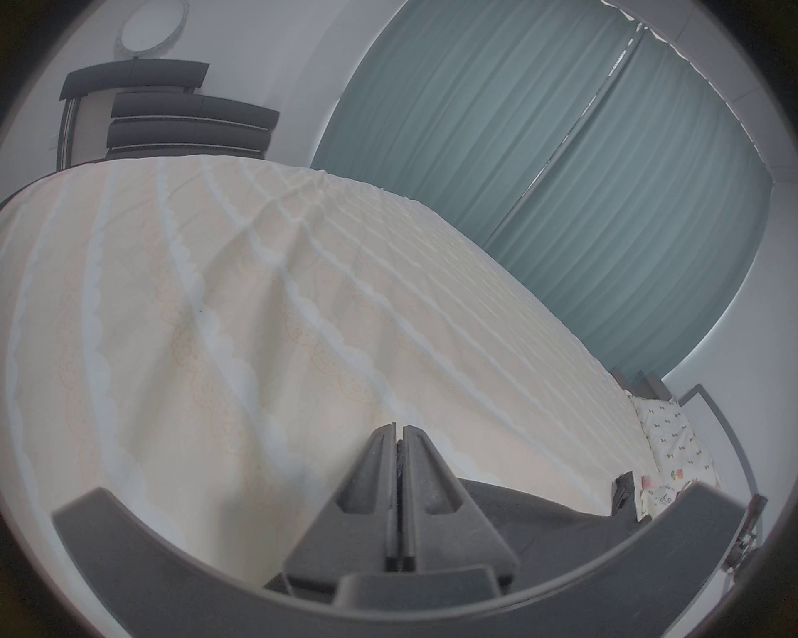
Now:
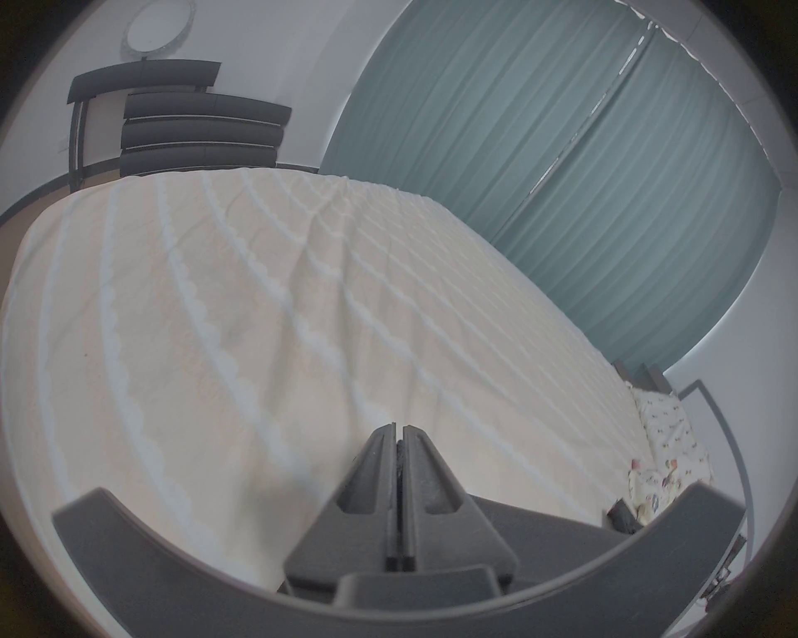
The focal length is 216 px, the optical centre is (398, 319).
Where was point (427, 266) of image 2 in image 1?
[409, 262]
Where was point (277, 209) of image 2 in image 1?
[231, 193]
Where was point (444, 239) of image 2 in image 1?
[431, 238]
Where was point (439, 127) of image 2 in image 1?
[429, 132]
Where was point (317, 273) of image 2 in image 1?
[254, 260]
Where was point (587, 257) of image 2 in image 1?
[581, 262]
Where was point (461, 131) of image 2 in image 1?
[450, 136]
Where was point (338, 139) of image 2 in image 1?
[327, 145]
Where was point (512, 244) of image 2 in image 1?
[504, 250]
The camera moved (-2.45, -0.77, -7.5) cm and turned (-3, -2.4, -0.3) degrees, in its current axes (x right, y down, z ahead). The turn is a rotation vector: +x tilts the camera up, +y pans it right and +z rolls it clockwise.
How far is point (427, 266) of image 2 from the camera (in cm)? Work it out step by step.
Same point in image 1: (409, 262)
Lens distortion: small
Without the rotation = (409, 262) rotated by (3, 2.4, 0.3) degrees = (419, 250)
Shift in y = 250 − 266 = -16 px
Pixels from centre = 250 − 319 = -69 px
Depth = (focal length × move down − pixels from centre × move ahead) ÷ shift = (216 × (-0.77) − (-69) × (-7.5)) ÷ (-16) = (-166.32 − 517.5) ÷ (-16) = -683.82 ÷ (-16) = 42.7 cm
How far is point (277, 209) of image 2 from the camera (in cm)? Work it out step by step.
Same point in image 1: (231, 193)
Lens distortion: too large to triangulate
Estimated depth ≈ 30.1 cm
